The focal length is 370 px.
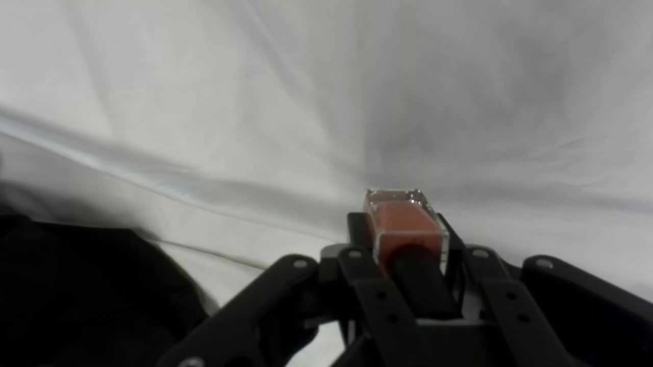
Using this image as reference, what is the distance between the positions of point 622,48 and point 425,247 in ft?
0.572

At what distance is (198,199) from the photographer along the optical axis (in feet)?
0.834

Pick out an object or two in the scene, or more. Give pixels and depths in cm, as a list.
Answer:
- nail polish bottle (409,218): 14.5 cm

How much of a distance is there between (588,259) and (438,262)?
0.182 m

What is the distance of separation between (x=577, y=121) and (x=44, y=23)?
0.324 meters

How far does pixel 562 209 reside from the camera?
0.796 ft

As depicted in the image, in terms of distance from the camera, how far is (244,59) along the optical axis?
0.223 m

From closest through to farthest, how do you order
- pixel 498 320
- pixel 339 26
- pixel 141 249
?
pixel 498 320
pixel 339 26
pixel 141 249

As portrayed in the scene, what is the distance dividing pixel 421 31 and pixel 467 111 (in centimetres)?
5.4

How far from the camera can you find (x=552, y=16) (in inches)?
7.99

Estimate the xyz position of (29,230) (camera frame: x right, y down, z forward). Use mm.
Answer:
(-180, 27, 226)

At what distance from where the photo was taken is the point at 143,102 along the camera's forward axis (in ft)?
0.779

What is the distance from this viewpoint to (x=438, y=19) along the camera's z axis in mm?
208

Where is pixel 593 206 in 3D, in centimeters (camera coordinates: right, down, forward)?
(17.0, 1.3, 24.1)

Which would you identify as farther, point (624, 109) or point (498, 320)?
point (624, 109)

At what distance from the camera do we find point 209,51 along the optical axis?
223 millimetres

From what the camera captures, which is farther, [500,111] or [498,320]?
[500,111]

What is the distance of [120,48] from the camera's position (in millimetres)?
226
